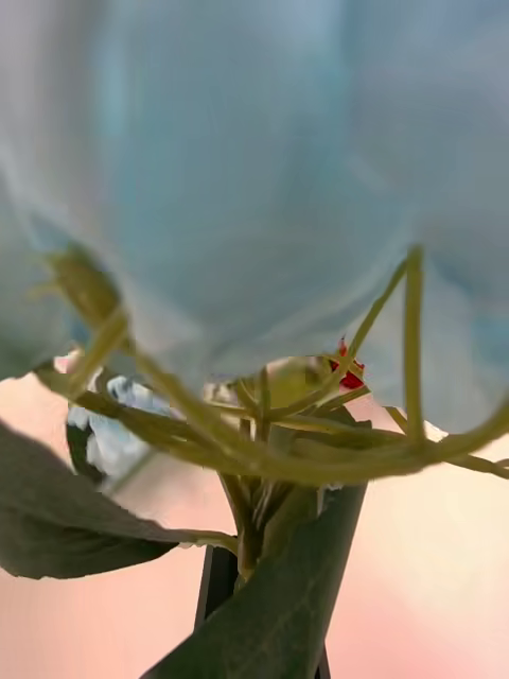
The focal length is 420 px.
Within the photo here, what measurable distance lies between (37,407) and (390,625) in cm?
34.5

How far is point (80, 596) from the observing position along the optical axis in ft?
1.065

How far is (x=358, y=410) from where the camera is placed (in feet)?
1.003

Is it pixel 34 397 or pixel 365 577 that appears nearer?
pixel 365 577

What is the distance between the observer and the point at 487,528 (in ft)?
0.847

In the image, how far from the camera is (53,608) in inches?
12.92

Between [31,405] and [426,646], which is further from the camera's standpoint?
[31,405]

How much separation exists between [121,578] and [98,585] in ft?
0.070

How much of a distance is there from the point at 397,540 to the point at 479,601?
0.177 ft

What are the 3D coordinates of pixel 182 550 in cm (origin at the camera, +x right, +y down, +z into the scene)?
(-5.0, 15.7, 31.2)

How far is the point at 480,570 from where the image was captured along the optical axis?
252 millimetres

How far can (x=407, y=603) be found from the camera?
0.258m

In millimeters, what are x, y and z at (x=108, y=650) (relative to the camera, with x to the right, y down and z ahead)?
(-104, 229, 304)

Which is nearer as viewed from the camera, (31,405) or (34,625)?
(34,625)

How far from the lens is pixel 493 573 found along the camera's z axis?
0.250 meters

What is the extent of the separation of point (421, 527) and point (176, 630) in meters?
0.186

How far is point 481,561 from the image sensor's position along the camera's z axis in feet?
0.831

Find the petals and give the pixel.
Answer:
[256, 159]
